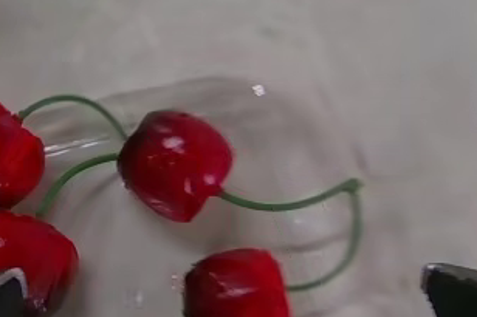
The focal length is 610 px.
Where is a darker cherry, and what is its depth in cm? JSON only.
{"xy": [236, 311], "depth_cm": 16.2}
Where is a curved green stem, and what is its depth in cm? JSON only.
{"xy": [338, 269], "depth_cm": 18.3}
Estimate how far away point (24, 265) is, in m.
0.16
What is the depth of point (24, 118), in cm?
18.7
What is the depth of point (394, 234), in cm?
18.4
